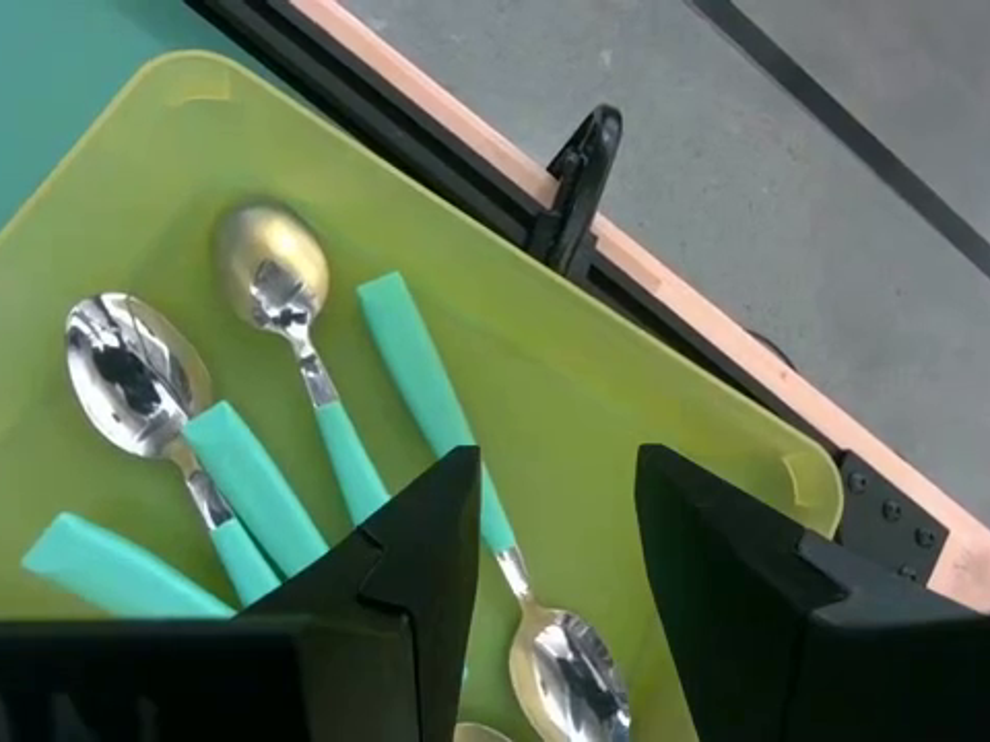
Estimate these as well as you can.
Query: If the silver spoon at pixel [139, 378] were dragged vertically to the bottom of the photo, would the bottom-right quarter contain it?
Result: no
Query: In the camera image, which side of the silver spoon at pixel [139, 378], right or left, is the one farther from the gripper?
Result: left
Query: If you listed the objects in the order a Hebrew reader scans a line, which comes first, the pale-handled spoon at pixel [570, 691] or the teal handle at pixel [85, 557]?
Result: the pale-handled spoon
